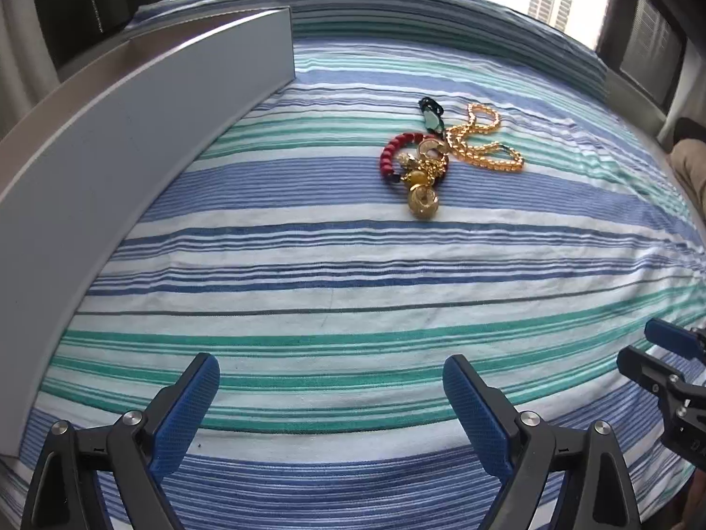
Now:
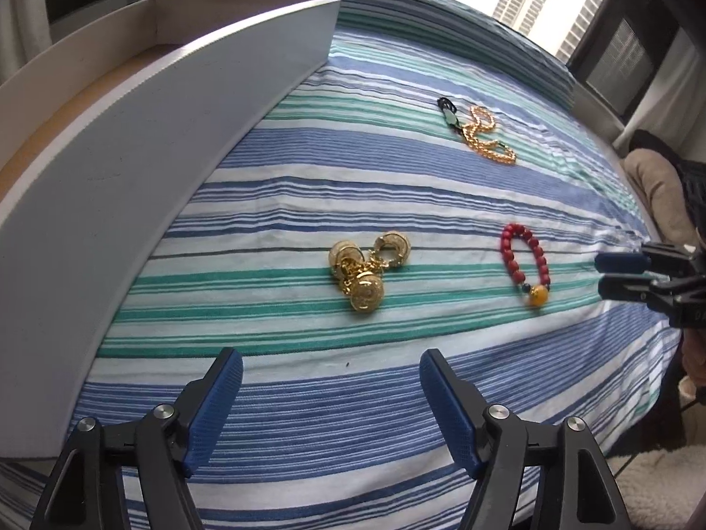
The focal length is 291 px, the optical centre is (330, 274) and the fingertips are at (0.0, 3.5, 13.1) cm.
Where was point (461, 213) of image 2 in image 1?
[410, 253]
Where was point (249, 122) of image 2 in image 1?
[175, 168]
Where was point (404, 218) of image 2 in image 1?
[313, 269]
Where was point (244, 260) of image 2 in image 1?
[132, 322]
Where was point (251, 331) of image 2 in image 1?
[126, 393]
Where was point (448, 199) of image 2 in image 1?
[394, 234]
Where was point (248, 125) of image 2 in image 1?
[175, 171]
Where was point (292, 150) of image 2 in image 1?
[207, 195]
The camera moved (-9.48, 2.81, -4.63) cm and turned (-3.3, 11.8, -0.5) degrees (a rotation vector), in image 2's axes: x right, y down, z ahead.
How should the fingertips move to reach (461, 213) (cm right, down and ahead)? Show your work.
Match in image 1: (410, 253)
Lens distortion: too large to triangulate
Depth ≈ 21.7 cm
Right of the camera ≈ 10.8 cm
Down from the camera ≈ -4.9 cm
Offset = (right, down, depth) − fingertips = (10.8, -4.9, 21.7) − (0.0, 3.5, 13.1) = (10.8, -8.4, 8.6) cm
Between the fingers? no
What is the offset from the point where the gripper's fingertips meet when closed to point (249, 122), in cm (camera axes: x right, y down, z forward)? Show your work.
Match in image 1: (175, 168)
Lens distortion: too large to triangulate
Depth ≈ 20.9 cm
Right of the camera ≈ -6.7 cm
Down from the camera ≈ -12.5 cm
Offset = (right, down, depth) − fingertips = (-6.7, -12.5, 20.9) − (0.0, 3.5, 13.1) = (-6.7, -16.0, 7.8) cm
Between the fingers? no
